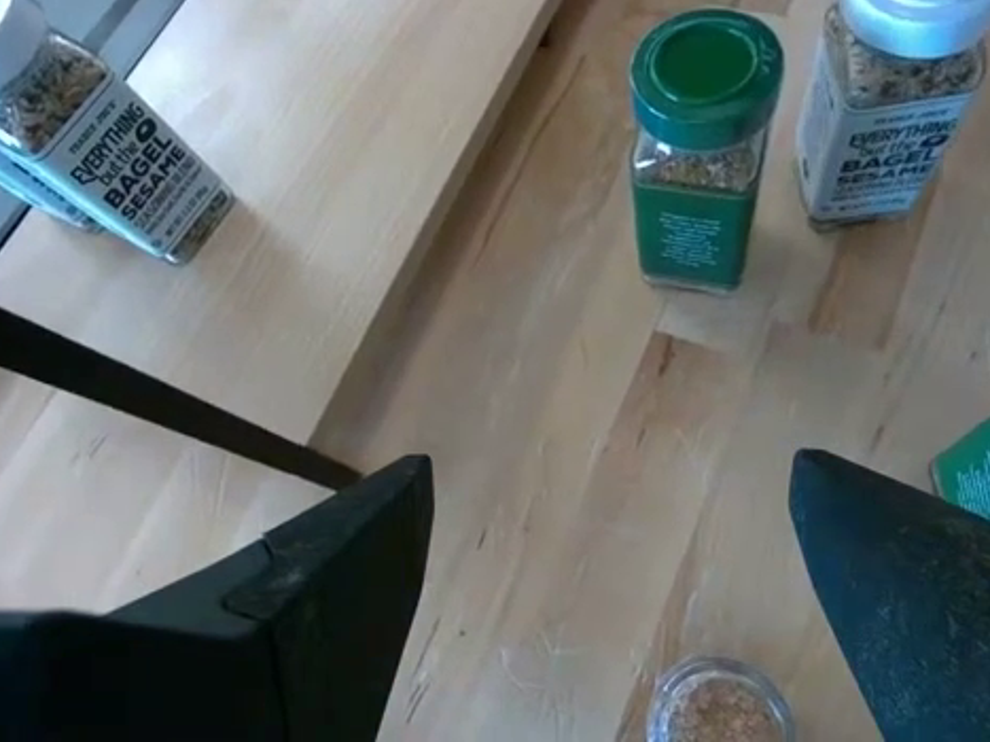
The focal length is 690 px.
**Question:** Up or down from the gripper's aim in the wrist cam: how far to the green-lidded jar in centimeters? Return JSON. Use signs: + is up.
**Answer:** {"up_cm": 4.6}

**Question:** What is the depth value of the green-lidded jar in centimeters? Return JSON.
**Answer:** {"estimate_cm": 20.2}

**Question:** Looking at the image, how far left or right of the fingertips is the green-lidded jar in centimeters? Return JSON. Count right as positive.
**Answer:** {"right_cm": 3.7}

